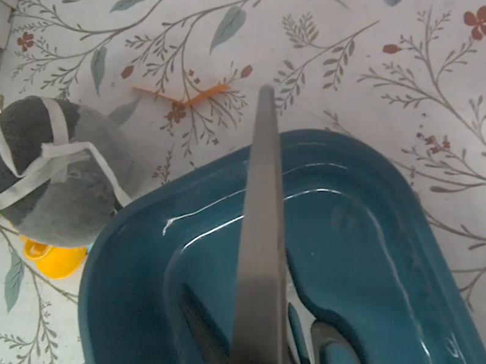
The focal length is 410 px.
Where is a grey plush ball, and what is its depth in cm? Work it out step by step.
Position in the image: (53, 171)
Endpoints: (41, 243), (72, 102)
Span in the image = √((72 - 41)² + (243 - 102)²) = 144 px
True span ≈ 7.8 cm
Distance from the camera = focal length × true span / span in the image = 410 × 7.8 / 144 = 22.2 cm
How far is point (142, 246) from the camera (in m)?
0.244
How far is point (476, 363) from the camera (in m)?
0.156
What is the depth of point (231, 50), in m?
0.281
